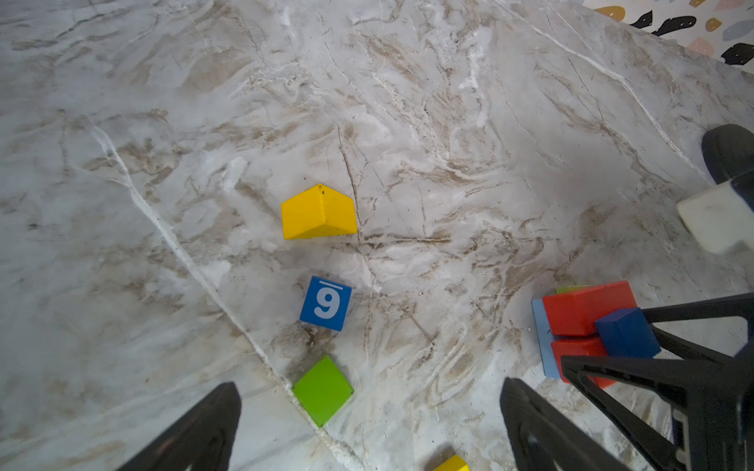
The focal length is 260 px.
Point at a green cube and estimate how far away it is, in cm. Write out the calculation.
Pixel: (323, 389)
Opposite edges: (308, 371), (337, 409)
Size in pixels = √((337 − 308)² + (409 − 371)²) = 48 px
Actual size ≈ 2.9 cm
Distance from the camera = focal length × actual size / size in pixels = 260 × 2.9 / 48 = 15.7 cm
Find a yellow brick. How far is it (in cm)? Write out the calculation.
Pixel: (320, 211)
Opposite edges: (281, 214), (354, 207)
Size in pixels = √((354 − 281)² + (214 − 207)²) = 73 px
Actual size ≈ 5.7 cm
Distance from the camera = focal length × actual size / size in pixels = 260 × 5.7 / 73 = 20.3 cm
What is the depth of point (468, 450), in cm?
19.6
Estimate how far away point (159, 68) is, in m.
0.22
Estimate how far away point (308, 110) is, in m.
0.24
